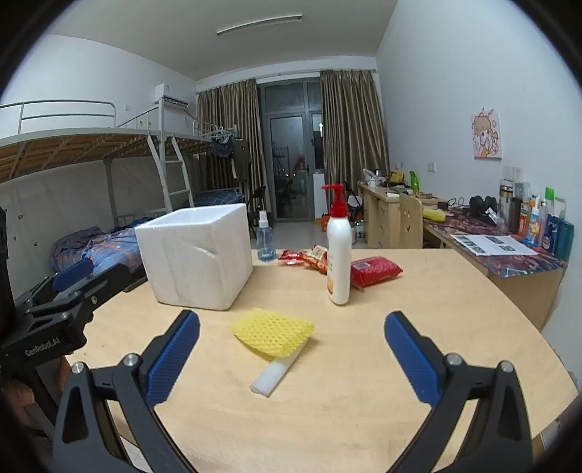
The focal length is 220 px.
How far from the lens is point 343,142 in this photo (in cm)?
326.3

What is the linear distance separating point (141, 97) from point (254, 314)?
349.6 cm

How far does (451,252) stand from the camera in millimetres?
525

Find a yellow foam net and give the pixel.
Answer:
[274,332]

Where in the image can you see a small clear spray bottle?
(264,238)

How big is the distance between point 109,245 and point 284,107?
3.504 meters

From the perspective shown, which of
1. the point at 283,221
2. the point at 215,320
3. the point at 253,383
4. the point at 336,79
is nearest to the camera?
the point at 253,383

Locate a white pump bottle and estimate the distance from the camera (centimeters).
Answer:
(338, 251), 33.6 centimeters

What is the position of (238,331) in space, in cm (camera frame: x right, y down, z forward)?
(-7.4, 11.6, 29.0)

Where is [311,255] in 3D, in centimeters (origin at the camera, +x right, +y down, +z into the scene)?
(4.7, 1.8, 50.6)

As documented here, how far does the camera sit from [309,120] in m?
3.396

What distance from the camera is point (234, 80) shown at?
3.159 m

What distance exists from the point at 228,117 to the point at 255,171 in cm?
116.6

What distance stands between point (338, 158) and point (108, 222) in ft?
11.198

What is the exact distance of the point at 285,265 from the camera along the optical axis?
54.1 centimetres

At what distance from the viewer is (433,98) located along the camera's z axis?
4.366 ft

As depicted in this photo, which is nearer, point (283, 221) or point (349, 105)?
point (349, 105)

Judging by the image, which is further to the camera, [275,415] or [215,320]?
[215,320]

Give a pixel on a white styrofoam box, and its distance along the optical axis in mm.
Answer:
[196, 256], 334 mm

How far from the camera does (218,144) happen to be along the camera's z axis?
2.638 meters

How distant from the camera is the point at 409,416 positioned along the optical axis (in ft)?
0.506

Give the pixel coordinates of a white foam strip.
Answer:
(274, 374)
